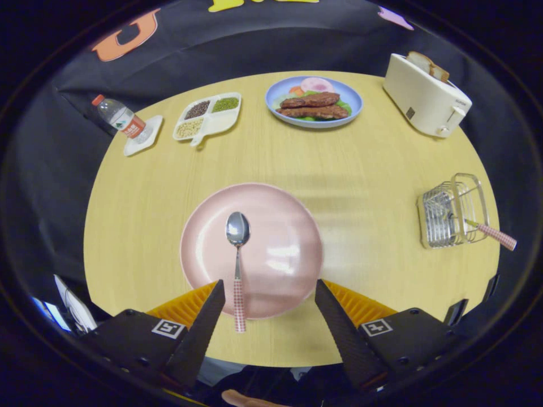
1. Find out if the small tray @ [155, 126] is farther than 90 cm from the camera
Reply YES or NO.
NO
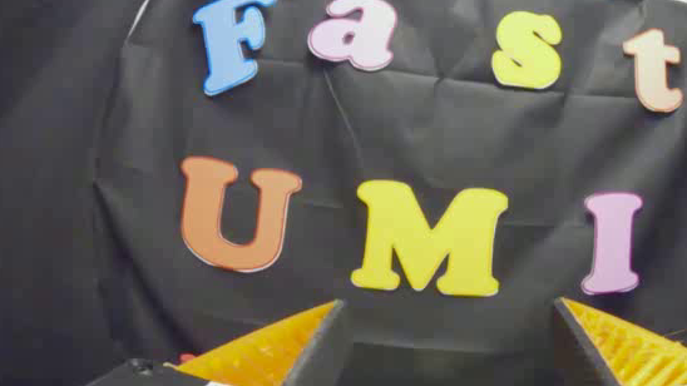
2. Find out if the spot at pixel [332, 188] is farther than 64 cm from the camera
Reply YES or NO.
YES
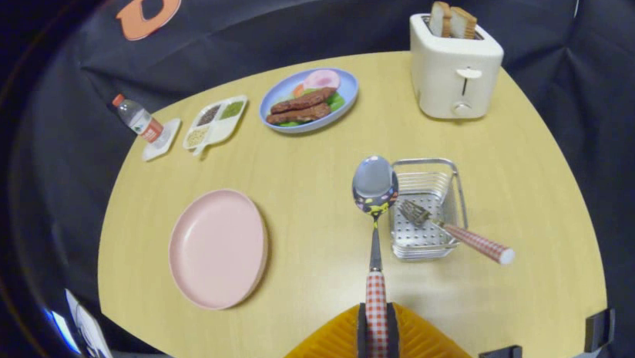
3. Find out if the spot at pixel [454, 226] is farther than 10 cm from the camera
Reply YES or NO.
YES
